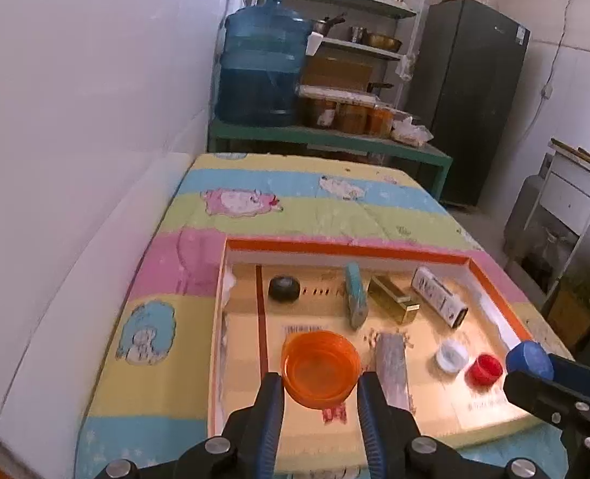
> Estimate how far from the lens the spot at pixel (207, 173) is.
0.603 m
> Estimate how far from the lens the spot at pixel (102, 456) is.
0.155 m
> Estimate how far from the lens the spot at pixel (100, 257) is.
0.248 m
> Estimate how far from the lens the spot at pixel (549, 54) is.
1.497 m
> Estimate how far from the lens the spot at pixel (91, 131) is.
0.213 m
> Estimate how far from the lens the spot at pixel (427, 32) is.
1.785 m
